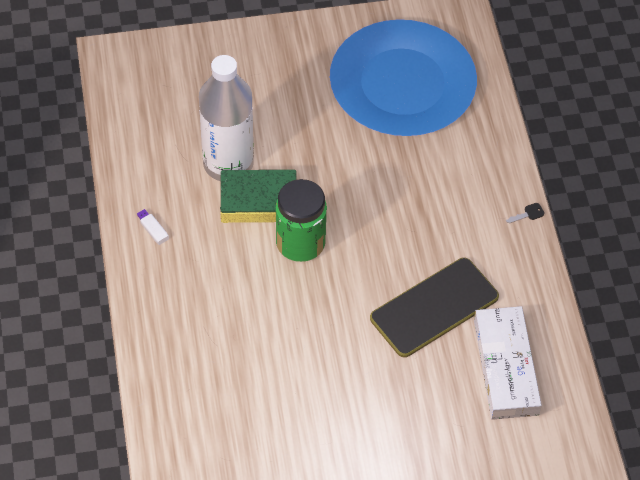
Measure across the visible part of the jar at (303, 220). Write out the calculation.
True size ≈ 5.9 cm
Edges: (276, 220), (325, 220)
Apparent size = 325 - 276 = 49 px
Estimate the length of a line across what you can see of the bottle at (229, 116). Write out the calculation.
True size ≈ 6.5 cm
Edges: (200, 119), (252, 115)
Apparent size = √((252 - 200)² + (119 - 115)²) = 52 px
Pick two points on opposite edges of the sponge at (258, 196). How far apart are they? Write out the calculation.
True size ≈ 6.6 cm
Edges: (258, 170), (258, 221)
Apparent size = 221 - 170 = 51 px
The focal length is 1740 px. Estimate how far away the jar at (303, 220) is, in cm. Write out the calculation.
Distance = focal length × true size / apparent size = 1740 × 5.9 / 49 = 209.5 cm
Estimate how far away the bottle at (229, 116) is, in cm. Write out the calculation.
Distance = focal length × true size / apparent size = 1740 × 6.5 / 52 = 217.5 cm
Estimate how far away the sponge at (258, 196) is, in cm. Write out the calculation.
Distance = focal length × true size / apparent size = 1740 × 6.6 / 51 = 225.2 cm
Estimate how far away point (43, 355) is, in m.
3.03
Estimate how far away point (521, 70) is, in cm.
339.2
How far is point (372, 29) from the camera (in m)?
2.33
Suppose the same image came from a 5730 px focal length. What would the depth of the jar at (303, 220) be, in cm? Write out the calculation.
Distance = focal length × true size / apparent size = 5730 × 5.9 / 49 = 689.9 cm
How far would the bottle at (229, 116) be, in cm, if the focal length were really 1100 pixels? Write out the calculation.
Distance = focal length × true size / apparent size = 1100 × 6.5 / 52 = 137.5 cm
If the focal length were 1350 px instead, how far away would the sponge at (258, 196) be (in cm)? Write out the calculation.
Distance = focal length × true size / apparent size = 1350 × 6.6 / 51 = 174.7 cm
